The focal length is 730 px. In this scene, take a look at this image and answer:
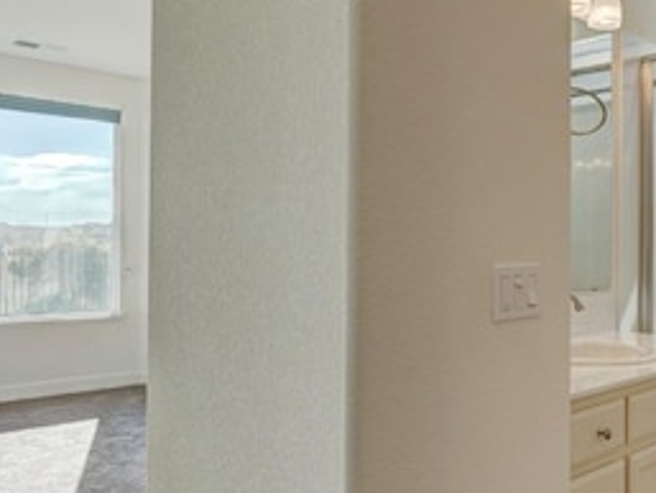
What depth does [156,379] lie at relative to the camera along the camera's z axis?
5.66 feet

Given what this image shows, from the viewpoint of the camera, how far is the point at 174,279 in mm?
1667

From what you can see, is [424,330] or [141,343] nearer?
[424,330]

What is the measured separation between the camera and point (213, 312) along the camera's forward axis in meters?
1.55

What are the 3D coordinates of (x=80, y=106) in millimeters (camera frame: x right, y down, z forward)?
(-2018, -1157, 6133)

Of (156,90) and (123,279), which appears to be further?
(123,279)

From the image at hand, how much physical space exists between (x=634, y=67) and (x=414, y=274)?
93.0 inches

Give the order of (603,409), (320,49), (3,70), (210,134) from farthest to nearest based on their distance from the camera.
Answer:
(3,70), (603,409), (210,134), (320,49)

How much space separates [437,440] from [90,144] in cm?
551

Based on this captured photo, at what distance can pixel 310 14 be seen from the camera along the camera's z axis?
1.29 meters

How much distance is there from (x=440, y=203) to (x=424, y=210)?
0.04 meters

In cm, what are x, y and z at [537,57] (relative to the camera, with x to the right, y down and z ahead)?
(45, -40, 151)

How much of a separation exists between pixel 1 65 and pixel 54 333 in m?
2.13

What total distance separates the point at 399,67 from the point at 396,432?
64 cm

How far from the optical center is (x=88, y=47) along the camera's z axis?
18.1ft

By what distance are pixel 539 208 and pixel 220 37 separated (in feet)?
2.48

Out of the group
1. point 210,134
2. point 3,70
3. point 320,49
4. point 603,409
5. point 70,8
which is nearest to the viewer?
point 320,49

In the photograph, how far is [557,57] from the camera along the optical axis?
156 centimetres

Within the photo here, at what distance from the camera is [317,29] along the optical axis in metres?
1.27

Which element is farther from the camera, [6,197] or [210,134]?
[6,197]

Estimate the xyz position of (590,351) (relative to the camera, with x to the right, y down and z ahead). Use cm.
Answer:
(90, 35, 242)

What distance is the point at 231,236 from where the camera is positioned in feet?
4.91

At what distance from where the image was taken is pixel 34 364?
19.4ft
